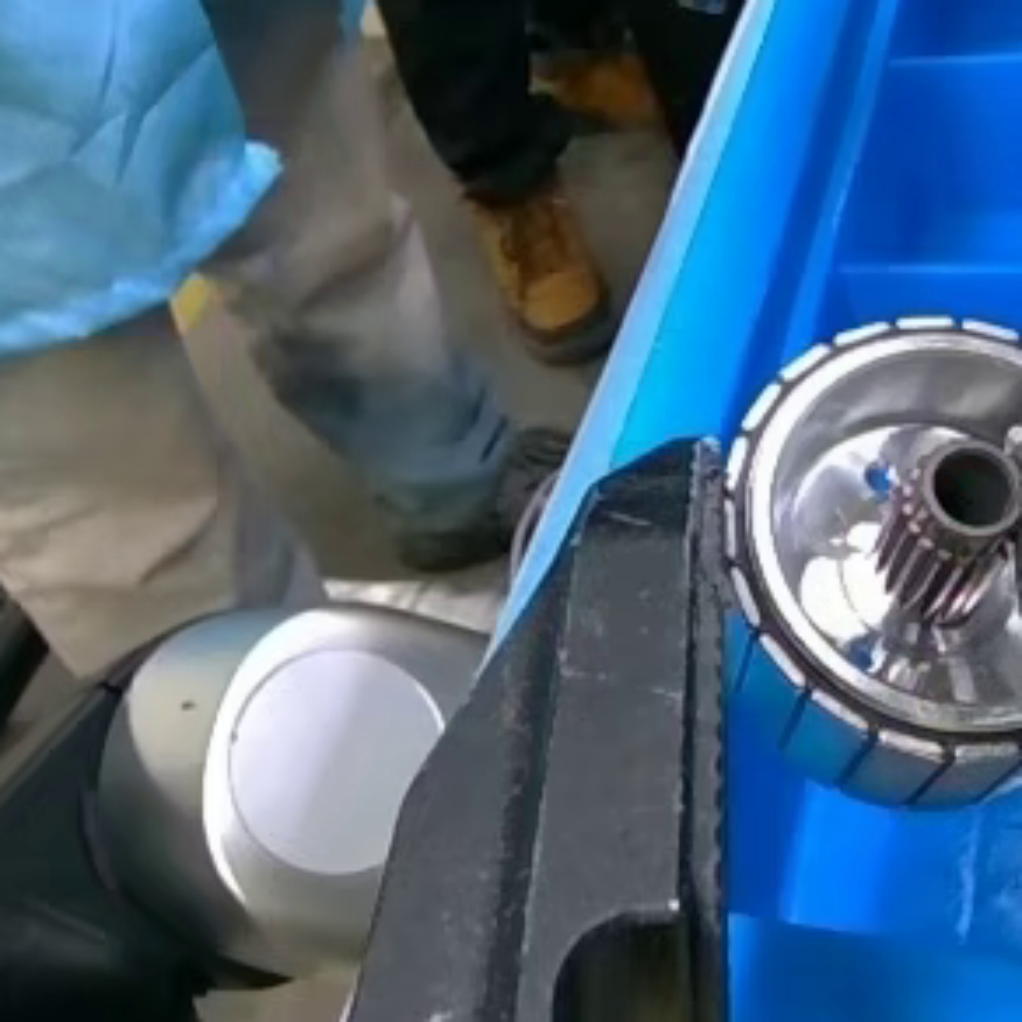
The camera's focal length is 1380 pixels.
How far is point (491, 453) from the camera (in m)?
1.04
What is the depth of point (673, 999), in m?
0.06
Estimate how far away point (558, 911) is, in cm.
6.1
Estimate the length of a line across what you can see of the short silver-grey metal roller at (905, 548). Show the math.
Physical span ≈ 4.1 cm
Edges: (810, 776), (998, 327)
Span in the image = √((998 − 810)² + (776 − 327)²) = 487 px
